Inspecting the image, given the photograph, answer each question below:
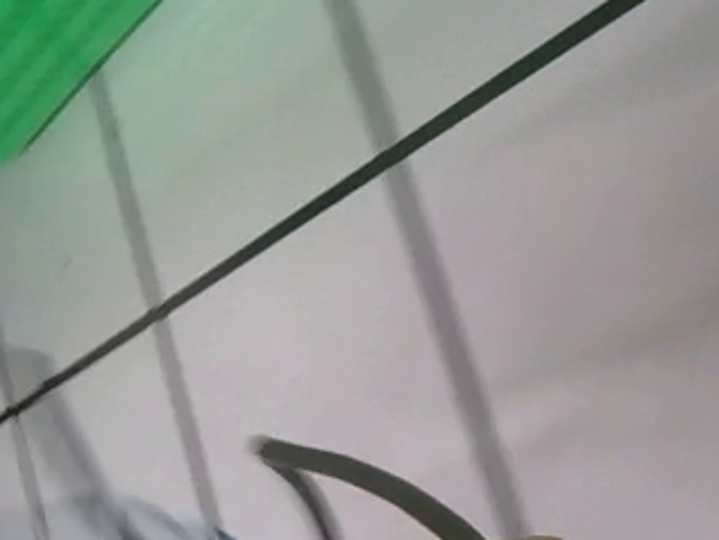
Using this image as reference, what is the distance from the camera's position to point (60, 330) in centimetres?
30.2

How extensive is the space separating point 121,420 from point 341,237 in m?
0.112

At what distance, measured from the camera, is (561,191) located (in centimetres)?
16.2

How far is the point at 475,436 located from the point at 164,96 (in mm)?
133

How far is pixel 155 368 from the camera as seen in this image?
0.263 metres

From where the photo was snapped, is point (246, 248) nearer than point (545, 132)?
No

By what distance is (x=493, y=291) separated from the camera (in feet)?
0.573

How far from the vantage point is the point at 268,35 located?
0.220 m

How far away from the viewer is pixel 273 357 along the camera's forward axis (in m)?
0.225

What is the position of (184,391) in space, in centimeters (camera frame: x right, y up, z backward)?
(-4.7, -3.3, -25.3)

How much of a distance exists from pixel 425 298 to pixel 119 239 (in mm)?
120

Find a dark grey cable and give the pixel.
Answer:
(423,511)

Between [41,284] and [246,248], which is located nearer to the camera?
[246,248]

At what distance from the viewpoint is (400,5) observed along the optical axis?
0.617ft

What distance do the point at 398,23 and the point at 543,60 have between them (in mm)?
39

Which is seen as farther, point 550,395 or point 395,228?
point 395,228

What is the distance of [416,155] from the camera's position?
0.187m

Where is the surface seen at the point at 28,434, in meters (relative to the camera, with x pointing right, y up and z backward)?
(-0.111, -0.056, -0.323)
